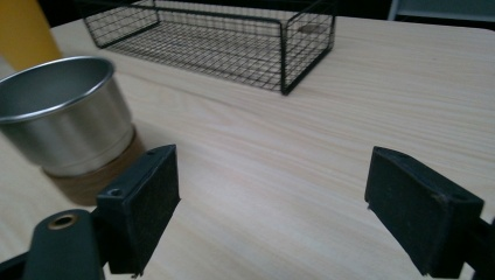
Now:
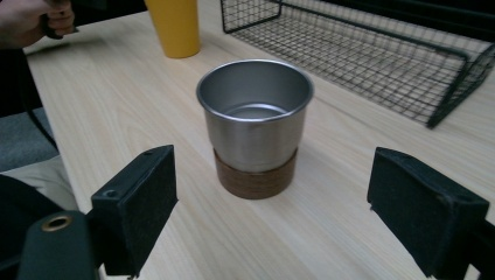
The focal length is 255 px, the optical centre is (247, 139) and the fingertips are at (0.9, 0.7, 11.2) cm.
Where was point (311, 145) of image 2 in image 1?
[172, 135]
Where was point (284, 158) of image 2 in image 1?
[117, 142]
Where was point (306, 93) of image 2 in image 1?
[105, 72]
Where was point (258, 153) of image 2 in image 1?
[83, 145]
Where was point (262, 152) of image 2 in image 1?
[86, 143]
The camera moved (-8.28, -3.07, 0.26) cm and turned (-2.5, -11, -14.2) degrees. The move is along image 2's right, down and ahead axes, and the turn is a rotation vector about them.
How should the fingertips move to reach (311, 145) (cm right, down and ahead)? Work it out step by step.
In image 1: (172, 135)
Lens distortion: small
Corrected for the turn = (172, 135) rotated by (2.5, 11, 14.2) degrees = (227, 113)
Parallax in x = 227 - 311 = -84 px
Pixels from centre = 227 - 247 = -20 px
Depth = (focal length · move right - pixels from centre · move ahead) / parallax = (255 · (-8.28) - (-20) · 0.26) / (-84) = (-2111.4 - (-5.2)) / (-84) = -2106.2 / (-84) = 25.1 cm
Right of the camera = (x - centre x) · depth / focal length = (311 - 247) · 25.1 / 255 = 6.3 cm
Down from the camera = (y - centre y) · depth / focal length = (145 - 139) · 25.1 / 255 = 0.6 cm
From the fingertips = (right, down, depth) - fingertips = (6.3, 0.6, 25.1) - (0.9, 0.7, 11.2) = (5.4, -0.1, 13.9) cm
Between the fingers? no
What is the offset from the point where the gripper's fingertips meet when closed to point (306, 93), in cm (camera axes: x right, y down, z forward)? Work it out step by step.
In image 1: (105, 72)
Lens distortion: small
Corrected for the turn = (105, 72) rotated by (2.5, 11, 14.2) degrees = (182, 40)
Parallax in x = 182 - 306 = -124 px
Pixels from centre = 182 - 247 = -65 px
Depth = (focal length · move right - pixels from centre · move ahead) / parallax = (255 · (-8.28) - (-65) · 0.26) / (-124) = (-2111.4 - (-16.9)) / (-124) = -2094.5 / (-124) = 16.9 cm
Right of the camera = (x - centre x) · depth / focal length = (306 - 247) · 16.9 / 255 = 3.9 cm
Down from the camera = (y - centre y) · depth / focal length = (93 - 139) · 16.9 / 255 = -3.0 cm
From the fingertips = (right, down, depth) - fingertips = (3.9, -3.0, 16.9) - (0.9, 0.7, 11.2) = (3.0, -3.7, 5.7) cm
Between the fingers? no
